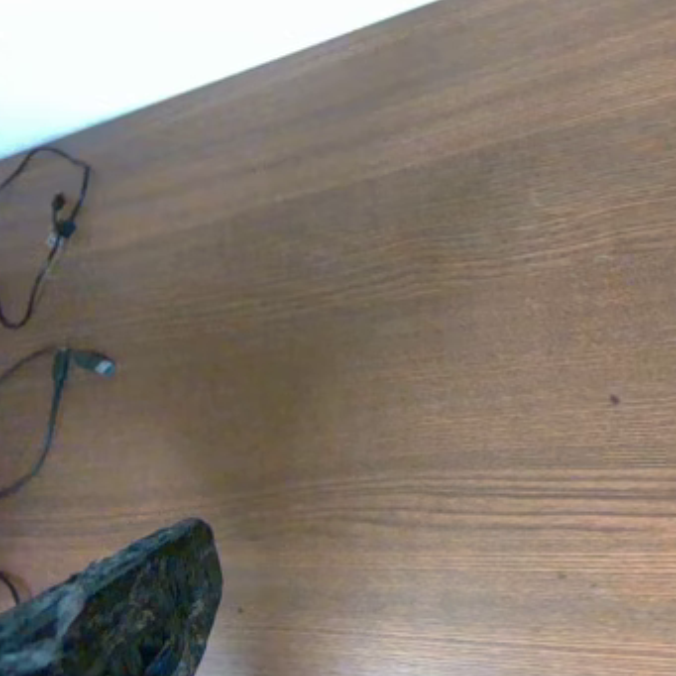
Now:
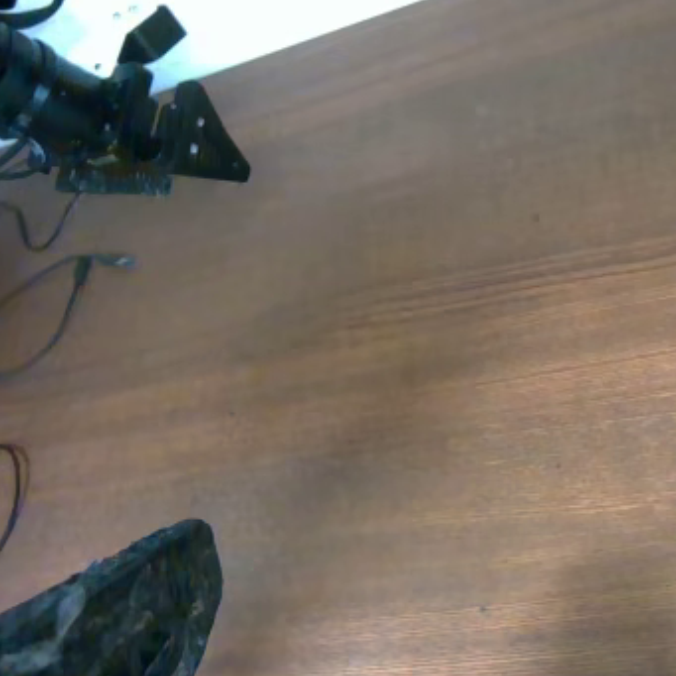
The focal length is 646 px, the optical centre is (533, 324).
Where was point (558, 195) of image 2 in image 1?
[647, 365]
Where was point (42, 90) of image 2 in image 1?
moved
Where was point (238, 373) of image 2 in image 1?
[243, 556]
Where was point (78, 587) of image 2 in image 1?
on the gripper
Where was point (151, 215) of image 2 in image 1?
[131, 300]
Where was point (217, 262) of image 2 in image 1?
[209, 386]
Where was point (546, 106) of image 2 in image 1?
[628, 206]
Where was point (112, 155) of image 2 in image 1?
moved
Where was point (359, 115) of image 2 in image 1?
[371, 185]
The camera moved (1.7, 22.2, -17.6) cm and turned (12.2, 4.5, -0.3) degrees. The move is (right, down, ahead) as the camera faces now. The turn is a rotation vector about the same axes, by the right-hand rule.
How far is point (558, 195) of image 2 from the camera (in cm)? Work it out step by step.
In image 1: (647, 365)
Lens distortion: small
Corrected for the turn = (647, 365) rotated by (-12.2, -4.5, 0.3) degrees = (598, 506)
Shift in y = 506 − 195 = 311 px
Pixels from centre = 506 − 324 = 182 px
Depth = (focal length × move down − pixels from centre × move ahead) / shift = (646 × 22.2 − 182 × (-17.6)) / 311 = (14341.2 − (-3203.2)) / 311 = 17544.4 / 311 = 56.4 cm
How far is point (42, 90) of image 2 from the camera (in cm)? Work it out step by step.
In image 1: it moved, so can't triangulate
Depth by eye ≈ 38.2 cm
